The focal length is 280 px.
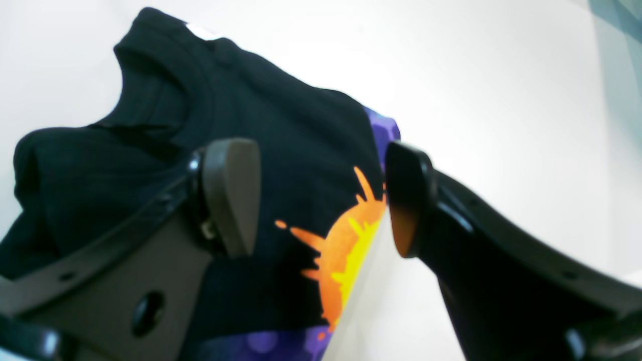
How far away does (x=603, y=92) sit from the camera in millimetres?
306

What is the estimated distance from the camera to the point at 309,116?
0.528 ft

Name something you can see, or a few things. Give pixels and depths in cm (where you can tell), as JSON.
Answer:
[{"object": "shirt", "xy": [281, 130], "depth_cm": 16.1}, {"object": "tag", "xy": [200, 30]}]

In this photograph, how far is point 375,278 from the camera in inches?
7.96

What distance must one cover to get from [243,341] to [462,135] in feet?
0.811

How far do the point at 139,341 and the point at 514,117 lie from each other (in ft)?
1.099

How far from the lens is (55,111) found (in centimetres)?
23.3

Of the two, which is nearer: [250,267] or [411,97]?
[250,267]

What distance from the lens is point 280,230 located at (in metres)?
0.137

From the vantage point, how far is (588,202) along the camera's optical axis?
246 mm

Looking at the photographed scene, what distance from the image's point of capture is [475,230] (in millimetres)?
65

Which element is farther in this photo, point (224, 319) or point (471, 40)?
point (471, 40)

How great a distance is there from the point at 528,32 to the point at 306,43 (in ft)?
0.908

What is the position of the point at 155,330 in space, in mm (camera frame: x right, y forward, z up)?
(-40, 65, -35)

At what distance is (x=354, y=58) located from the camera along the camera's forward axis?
0.287 m

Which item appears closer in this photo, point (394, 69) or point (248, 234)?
point (248, 234)

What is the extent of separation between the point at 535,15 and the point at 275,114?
39.6cm

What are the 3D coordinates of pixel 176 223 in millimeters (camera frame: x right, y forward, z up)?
(-39, 73, -11)
